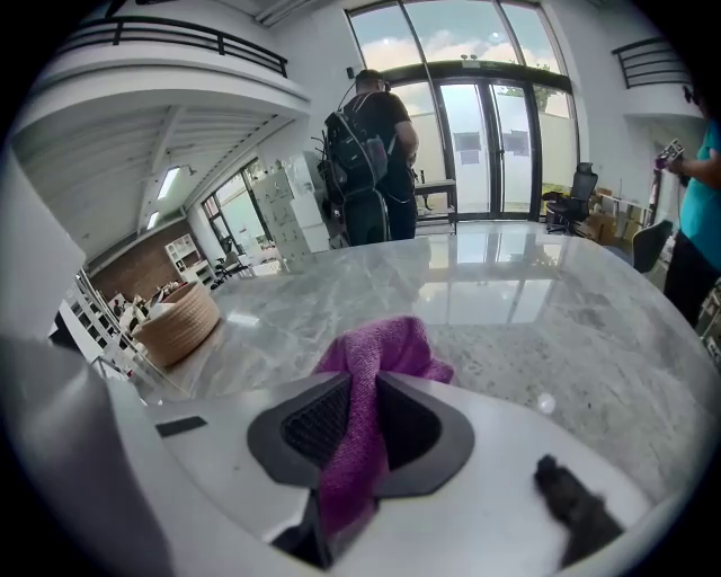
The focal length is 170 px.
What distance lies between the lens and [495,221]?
8.386 ft

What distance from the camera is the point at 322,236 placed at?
9.137 ft

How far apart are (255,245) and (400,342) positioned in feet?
15.565

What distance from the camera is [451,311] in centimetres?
19.8

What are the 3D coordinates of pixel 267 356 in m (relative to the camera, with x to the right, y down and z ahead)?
(-0.127, 0.089, 0.197)

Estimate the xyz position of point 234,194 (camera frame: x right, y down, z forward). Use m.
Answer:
(-3.445, -2.509, 3.539)

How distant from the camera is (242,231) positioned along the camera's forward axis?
357.2 centimetres

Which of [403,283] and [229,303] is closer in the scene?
[403,283]

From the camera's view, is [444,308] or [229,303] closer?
[444,308]

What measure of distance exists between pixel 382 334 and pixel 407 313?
113 millimetres

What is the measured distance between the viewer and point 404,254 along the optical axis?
355 mm

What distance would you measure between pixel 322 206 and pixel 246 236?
248.8 centimetres

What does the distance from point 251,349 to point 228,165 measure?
4.946 metres

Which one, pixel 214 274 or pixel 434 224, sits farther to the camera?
pixel 214 274

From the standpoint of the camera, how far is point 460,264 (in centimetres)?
28.0

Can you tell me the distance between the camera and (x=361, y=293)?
0.887ft

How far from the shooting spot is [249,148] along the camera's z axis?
8.238 ft

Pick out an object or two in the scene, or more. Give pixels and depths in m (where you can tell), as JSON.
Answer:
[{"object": "purple cloth", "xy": [371, 362], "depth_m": 0.101}, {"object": "backpack", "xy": [366, 148]}]
